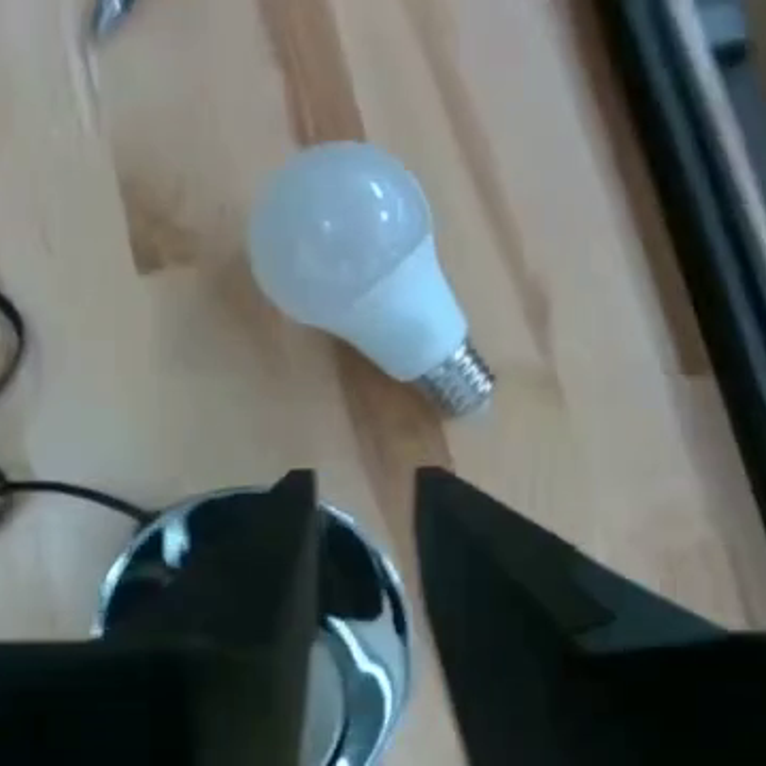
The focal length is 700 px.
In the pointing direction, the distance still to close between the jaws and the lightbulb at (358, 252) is 10 centimeters.
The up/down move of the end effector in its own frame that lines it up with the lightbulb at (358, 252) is 2 centimeters up.
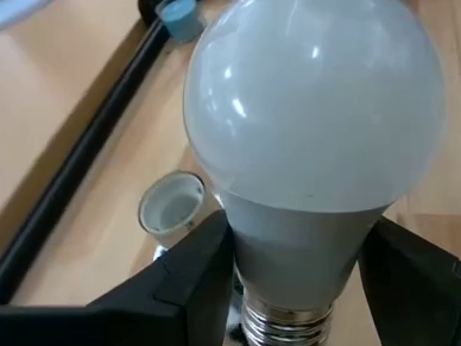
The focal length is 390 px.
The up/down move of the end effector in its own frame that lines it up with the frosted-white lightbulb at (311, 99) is 4 centimeters up.
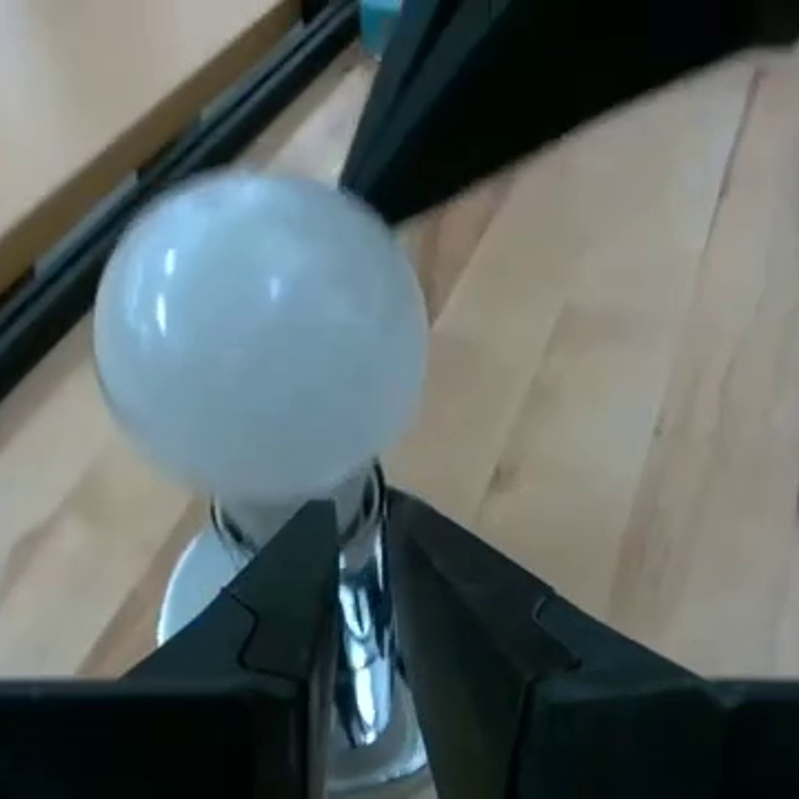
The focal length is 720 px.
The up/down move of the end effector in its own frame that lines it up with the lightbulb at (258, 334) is 3 centimeters up.
